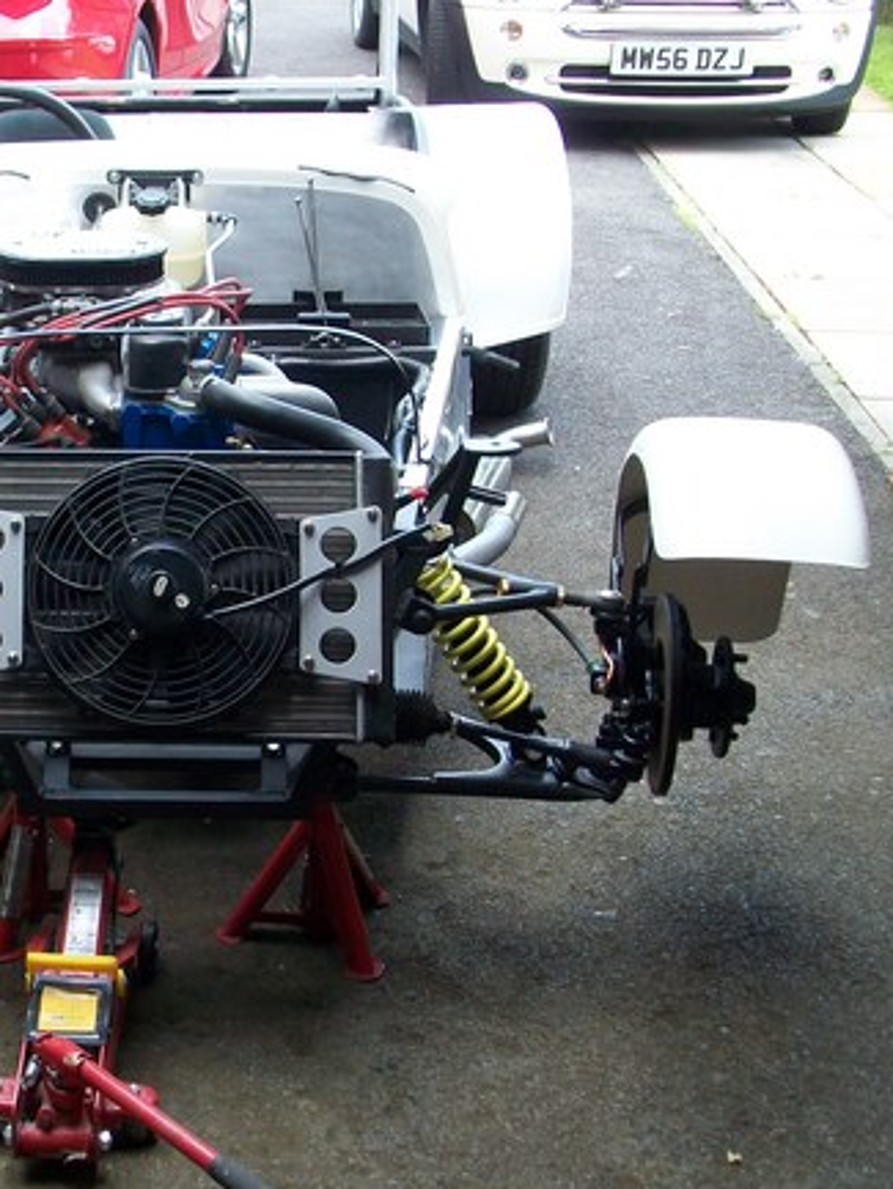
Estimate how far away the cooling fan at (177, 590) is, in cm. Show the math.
Edges: (161, 455), (161, 727)
Physical span: about 30.3 cm
Span in pixels = 727 - 455 = 272 px
Focal length: about 2130 px
Depth = focal length * physical span / span in pixels = 2130 * 30.3 / 272 = 237.3 cm
